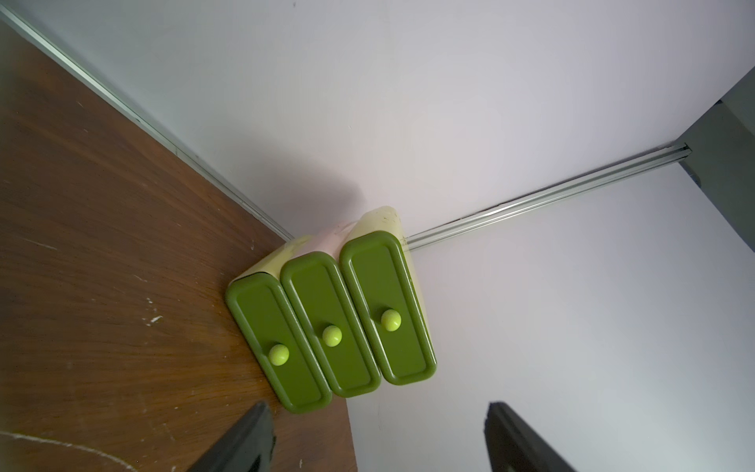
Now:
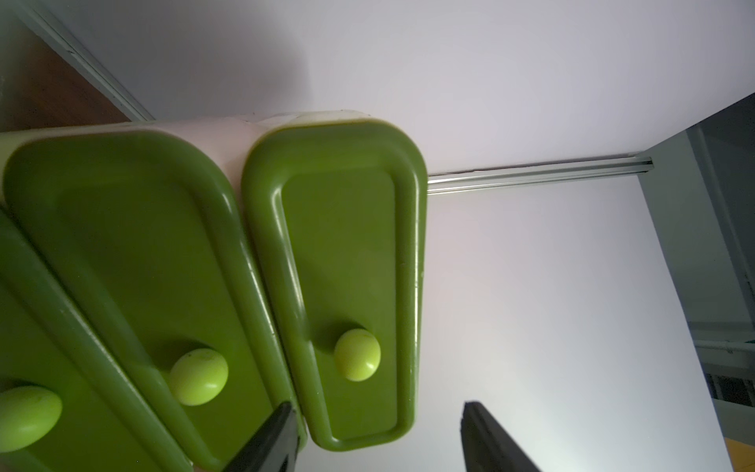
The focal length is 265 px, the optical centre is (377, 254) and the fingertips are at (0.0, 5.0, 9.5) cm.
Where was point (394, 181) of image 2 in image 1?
[388, 248]
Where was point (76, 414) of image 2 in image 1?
[292, 356]
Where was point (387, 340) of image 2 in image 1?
[404, 312]
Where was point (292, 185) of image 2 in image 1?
[354, 257]
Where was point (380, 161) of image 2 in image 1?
[381, 242]
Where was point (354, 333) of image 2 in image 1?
[388, 311]
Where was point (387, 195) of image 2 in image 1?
[387, 253]
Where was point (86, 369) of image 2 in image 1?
[296, 337]
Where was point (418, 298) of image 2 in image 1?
[413, 292]
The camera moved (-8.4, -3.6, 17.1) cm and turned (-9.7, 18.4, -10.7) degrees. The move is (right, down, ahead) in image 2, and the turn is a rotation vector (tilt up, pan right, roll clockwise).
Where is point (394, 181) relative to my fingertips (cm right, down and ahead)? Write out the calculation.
Same point in image 1: (388, 248)
Lens distortion: small
Corrected for the turn = (388, 248) rotated by (9.7, -18.4, 10.7) degrees = (306, 195)
Parallax in x = 306 - 394 = -88 px
Pixels from centre = 306 - 377 = -71 px
Depth = (focal length * move right - pixels from centre * move ahead) / parallax = (265 * (-8.4) - (-71) * 17.1) / (-88) = (-2226 - (-1214.1)) / (-88) = -1011.9 / (-88) = 11.5 cm
Right of the camera ≈ 0.8 cm
Down from the camera ≈ -3.0 cm
Offset = (right, down, depth) - fingertips = (0.8, -3.0, 11.5) - (0.0, 5.0, 9.5) = (0.8, -8.0, 2.0) cm
Between the fingers? no
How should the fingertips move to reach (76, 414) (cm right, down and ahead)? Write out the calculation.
Same point in image 1: (292, 356)
Lens distortion: small
Corrected for the turn = (292, 356) rotated by (9.7, -18.4, 10.7) degrees = (174, 293)
Parallax in y = 293 - 414 = -121 px
Pixels from centre = 293 - 254 = 39 px
Depth = (focal length * move down - pixels from centre * move ahead) / parallax = (265 * (-3.6) - 39 * 17.1) / (-121) = (-954 - 666.9) / (-121) = -1620.9 / (-121) = 13.4 cm
Right of the camera ≈ -15.3 cm
Down from the camera ≈ 7.5 cm
Offset = (right, down, depth) - fingertips = (-15.3, 7.5, 13.4) - (0.0, 5.0, 9.5) = (-15.3, 2.5, 3.9) cm
Between the fingers? no
